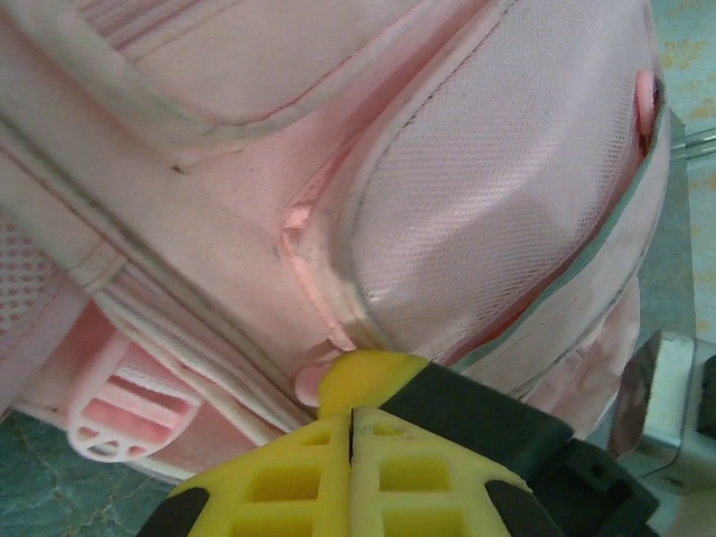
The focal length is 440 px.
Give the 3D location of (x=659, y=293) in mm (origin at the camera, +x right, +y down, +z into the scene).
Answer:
(351, 27, 498)

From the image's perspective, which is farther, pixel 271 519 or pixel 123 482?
pixel 123 482

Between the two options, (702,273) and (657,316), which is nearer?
(657,316)

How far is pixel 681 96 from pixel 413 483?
711 millimetres

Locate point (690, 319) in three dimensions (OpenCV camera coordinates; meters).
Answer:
(0.437, 0.064, 0.563)

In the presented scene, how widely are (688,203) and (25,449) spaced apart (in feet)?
2.66

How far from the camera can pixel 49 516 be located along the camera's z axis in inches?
5.48

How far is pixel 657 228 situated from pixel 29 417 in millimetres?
605

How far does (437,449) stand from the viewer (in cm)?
7.2

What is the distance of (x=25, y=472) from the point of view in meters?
0.14

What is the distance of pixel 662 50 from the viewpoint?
0.50 metres

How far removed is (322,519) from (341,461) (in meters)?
0.01

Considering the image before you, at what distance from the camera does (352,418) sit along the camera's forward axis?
85 millimetres

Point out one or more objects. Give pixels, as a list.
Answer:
- white plastic buckle [113,420]

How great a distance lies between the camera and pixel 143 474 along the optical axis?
0.16 metres

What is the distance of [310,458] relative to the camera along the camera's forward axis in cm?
7.2

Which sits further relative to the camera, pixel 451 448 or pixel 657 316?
pixel 657 316

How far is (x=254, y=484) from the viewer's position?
0.217 ft
